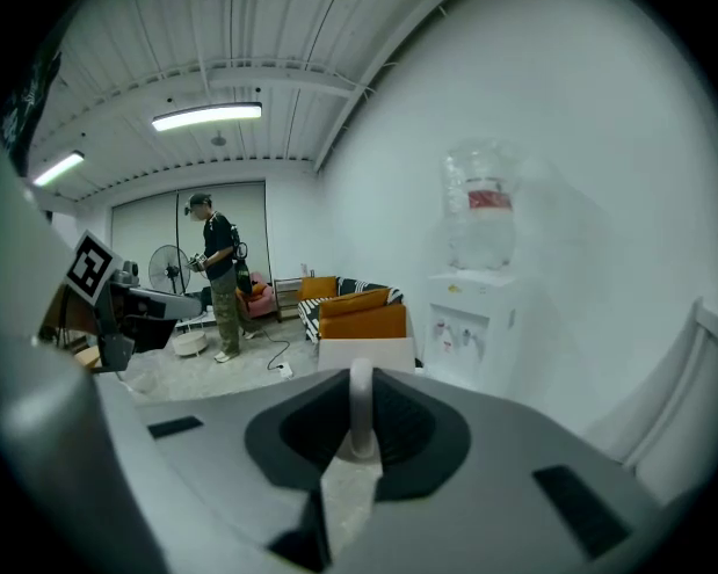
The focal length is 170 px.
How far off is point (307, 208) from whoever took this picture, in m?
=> From the viewpoint of this photo, point (307, 208) is 2.915m away.
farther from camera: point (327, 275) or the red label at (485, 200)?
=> In this photo, of point (327, 275) and the red label at (485, 200), the more distant one is point (327, 275).
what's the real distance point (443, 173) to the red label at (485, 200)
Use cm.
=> The distance from point (443, 173) to the red label at (485, 200) is 22.1cm.
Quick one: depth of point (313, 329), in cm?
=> Point (313, 329) sits 145.7cm from the camera.
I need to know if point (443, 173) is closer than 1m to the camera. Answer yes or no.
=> yes
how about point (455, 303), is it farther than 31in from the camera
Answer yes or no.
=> no
